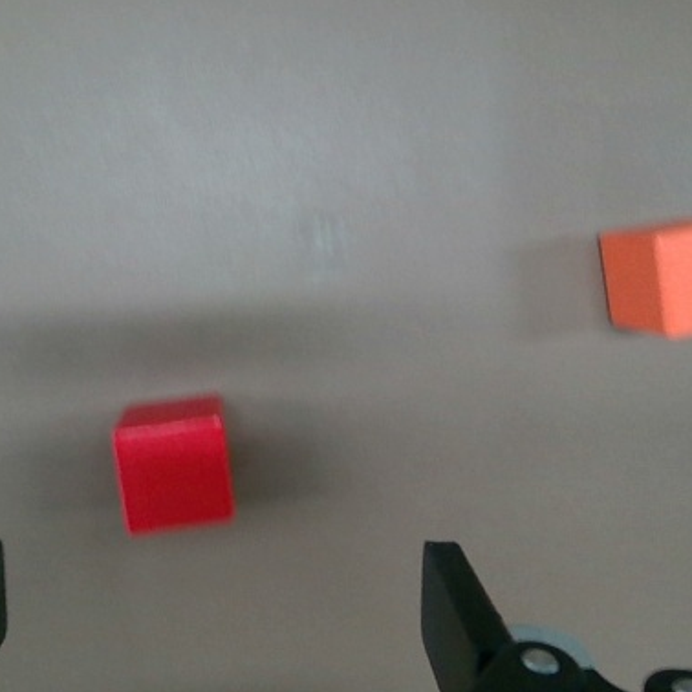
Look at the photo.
Lining up the fingers on the orange cube means moving them 0.206 meters right and 0.052 meters up.
Projected onto the approach axis, the distance from the fingertips to the red block at (167,442) comes to 0.152 meters.
For the fingers to line up with the red block at (167,442), the hand should shift 0.031 meters left.
Projected onto the approach axis, the distance from the fingertips to the orange cube comes to 0.170 meters.
